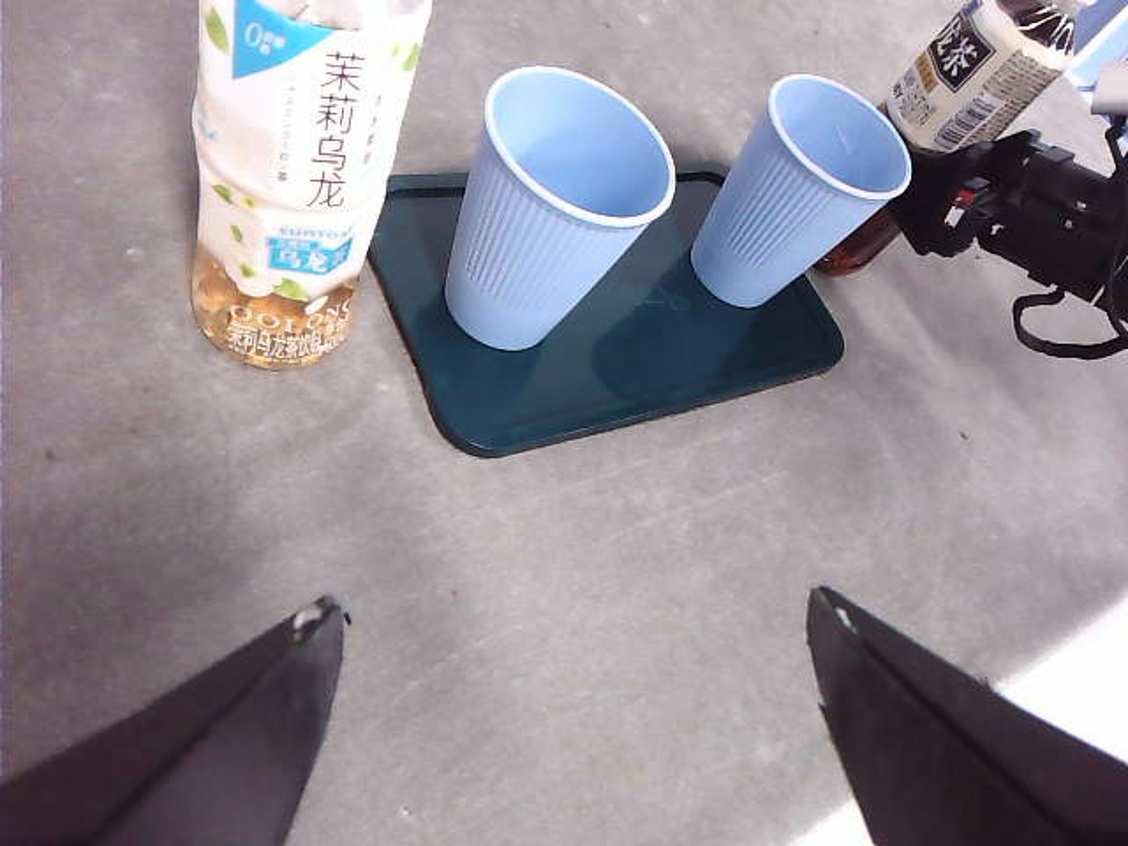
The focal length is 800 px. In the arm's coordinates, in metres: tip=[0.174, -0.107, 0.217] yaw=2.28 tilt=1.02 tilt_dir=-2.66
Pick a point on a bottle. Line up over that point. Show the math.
Bottle: pixel (304, 89)
Spot straight below the gripper: (384, 827)
Error right in the image ≈ -0.069 m
Error up in the image ≈ 0.158 m
Image right, in the arm's axes = (cos(yaw), sin(yaw)) = (cos(2.28), sin(2.28)) = (-0.651, 0.759)
Image up, in the arm's axes = (-sin(yaw), cos(yaw)) = (-0.759, -0.651)
Move = error right · image right + error up · image up = -0.069 · (-0.651, 0.759) + 0.158 · (-0.759, -0.651) = (-0.075, -0.155) m
New position = tip + move = (0.174, -0.107) + (-0.075, -0.155) = (0.099, -0.262) m
Length of the move = √((-0.075)² + (-0.155)²) = 0.172 m
Lined up to begin with (within 0.02 m)? 0.172 ≥ 0.02, so no
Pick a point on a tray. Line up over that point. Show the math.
Tray: pixel (653, 348)
Spot straight below the gripper: (384, 827)
Error right in the image ≈ 0.109 m
Error up in the image ≈ 0.237 m
Image right, in the arm's axes = (cos(yaw), sin(yaw)) = (cos(2.28), sin(2.28)) = (-0.651, 0.759)
Image up, in the arm's axes = (-sin(yaw), cos(yaw)) = (-0.759, -0.651)
Move = error right · image right + error up · image up = 0.109 · (-0.651, 0.759) + 0.237 · (-0.759, -0.651) = (-0.251, -0.072) m
New position = tip + move = (0.174, -0.107) + (-0.251, -0.072) = (-0.077, -0.179) m
Length of the move = √((-0.251)² + (-0.072)²) = 0.261 m
Lined up to begin with (within 0.02 m)? 0.261 ≥ 0.02, so no
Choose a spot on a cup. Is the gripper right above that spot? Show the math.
Cup: pixel (808, 203)
Spot straight below the gripper: (384, 827)
Error right in the image ≈ 0.154 m
Error up in the image ≈ 0.270 m
Image right, in the arm's axes = (cos(yaw), sin(yaw)) = (cos(2.28), sin(2.28)) = (-0.651, 0.759)
Image up, in the arm's axes = (-sin(yaw), cos(yaw)) = (-0.759, -0.651)
Move = error right · image right + error up · image up = 0.154 · (-0.651, 0.759) + 0.270 · (-0.759, -0.651) = (-0.305, -0.059) m
New position = tip + move = (0.174, -0.107) + (-0.305, -0.059) = (-0.131, -0.166) m
Length of the move = √((-0.305)² + (-0.059)²) = 0.311 m
Lined up (within 0.02 m)? 0.311 ≥ 0.02, so no
